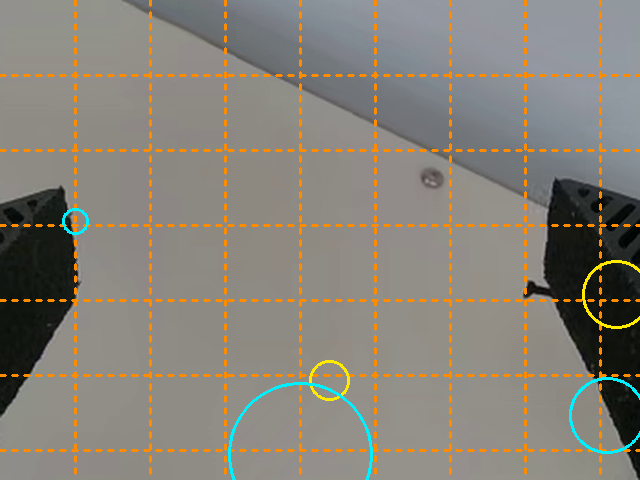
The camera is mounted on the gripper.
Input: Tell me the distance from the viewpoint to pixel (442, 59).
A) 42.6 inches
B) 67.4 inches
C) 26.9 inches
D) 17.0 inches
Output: D
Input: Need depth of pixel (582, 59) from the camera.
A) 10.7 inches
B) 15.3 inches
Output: B
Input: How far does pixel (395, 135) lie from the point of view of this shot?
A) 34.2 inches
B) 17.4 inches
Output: B
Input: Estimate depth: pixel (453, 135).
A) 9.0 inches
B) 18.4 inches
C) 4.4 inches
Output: B
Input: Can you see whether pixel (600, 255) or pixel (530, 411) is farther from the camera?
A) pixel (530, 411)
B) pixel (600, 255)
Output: A
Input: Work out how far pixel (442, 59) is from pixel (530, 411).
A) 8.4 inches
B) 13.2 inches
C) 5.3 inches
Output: A
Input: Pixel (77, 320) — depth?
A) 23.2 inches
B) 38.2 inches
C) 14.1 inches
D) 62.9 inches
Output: C
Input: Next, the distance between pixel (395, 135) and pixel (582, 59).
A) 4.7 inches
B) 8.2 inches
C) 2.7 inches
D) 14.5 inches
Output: A
